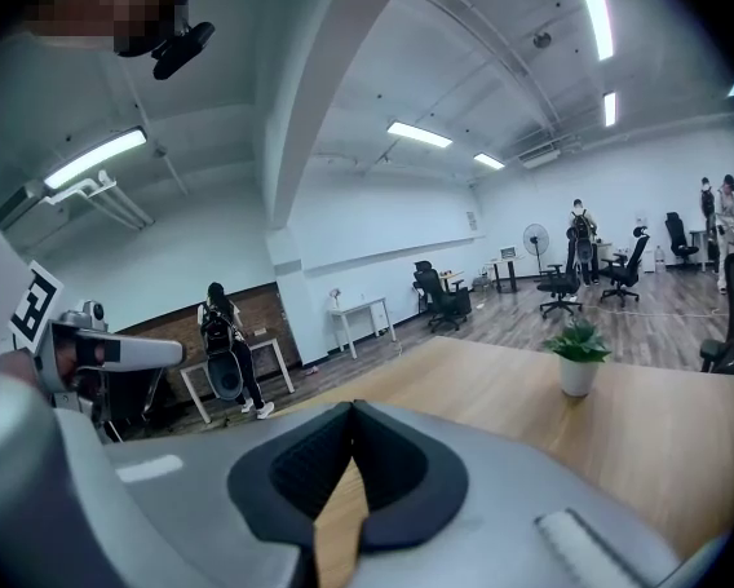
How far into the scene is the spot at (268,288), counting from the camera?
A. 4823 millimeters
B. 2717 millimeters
B. 2717 millimeters

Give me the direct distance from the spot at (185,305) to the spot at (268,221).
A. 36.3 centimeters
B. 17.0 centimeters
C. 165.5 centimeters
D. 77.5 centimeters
C. 165.5 centimeters

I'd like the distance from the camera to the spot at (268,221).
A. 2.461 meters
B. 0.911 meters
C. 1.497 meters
A. 2.461 meters

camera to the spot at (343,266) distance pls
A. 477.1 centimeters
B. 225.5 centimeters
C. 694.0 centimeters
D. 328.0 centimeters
D. 328.0 centimeters

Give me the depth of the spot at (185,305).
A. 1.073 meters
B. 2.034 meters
B. 2.034 meters

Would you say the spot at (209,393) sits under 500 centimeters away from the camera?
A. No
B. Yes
B. Yes

